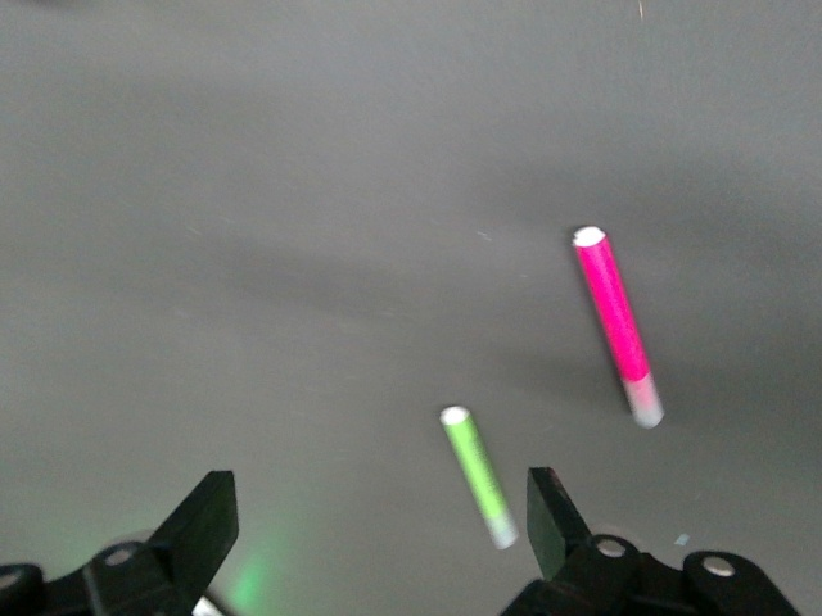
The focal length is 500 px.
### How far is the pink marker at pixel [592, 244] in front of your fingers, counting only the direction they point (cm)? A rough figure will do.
11 centimetres

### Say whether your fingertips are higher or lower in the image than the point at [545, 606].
higher

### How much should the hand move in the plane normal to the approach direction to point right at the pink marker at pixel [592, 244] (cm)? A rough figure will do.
right by 10 centimetres and up by 9 centimetres

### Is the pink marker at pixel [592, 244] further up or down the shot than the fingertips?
up

